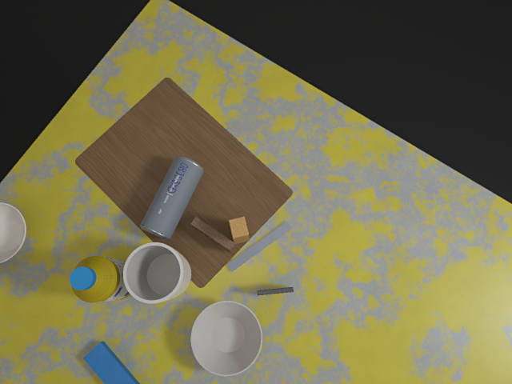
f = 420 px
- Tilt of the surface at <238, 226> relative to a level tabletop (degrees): 0°
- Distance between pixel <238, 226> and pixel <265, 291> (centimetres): 11.2 centimetres
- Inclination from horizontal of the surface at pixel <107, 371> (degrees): 0°
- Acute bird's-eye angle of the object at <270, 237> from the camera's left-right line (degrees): 36°
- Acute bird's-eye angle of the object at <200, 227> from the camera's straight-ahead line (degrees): 58°
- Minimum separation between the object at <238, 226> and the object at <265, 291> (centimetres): 8.2 centimetres
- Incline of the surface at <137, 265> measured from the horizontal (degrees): 88°
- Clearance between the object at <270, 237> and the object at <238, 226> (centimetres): 1.0 centimetres
